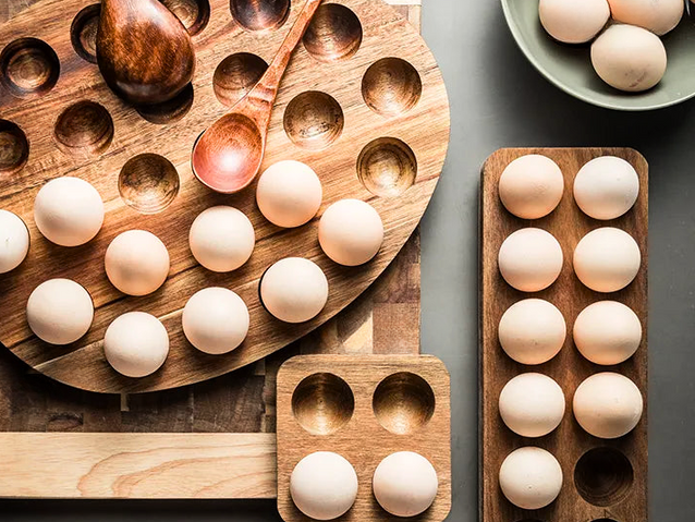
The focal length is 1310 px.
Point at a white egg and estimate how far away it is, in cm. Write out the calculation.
Location: (629, 58)
Edge pixels: (592, 45), (665, 70)
Size in pixels = √((665 - 592)² + (70 - 45)²) = 77 px
Physical size ≈ 5.3 cm
Depth = focal length · physical size / size in pixels = 1310 · 5.3 / 77 = 90.2 cm
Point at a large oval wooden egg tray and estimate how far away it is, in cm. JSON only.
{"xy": [148, 152], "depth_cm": 89.5}
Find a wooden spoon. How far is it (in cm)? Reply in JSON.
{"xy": [255, 108], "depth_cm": 88.9}
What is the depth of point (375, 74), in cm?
92.4
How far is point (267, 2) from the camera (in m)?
0.92
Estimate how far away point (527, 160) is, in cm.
89.8
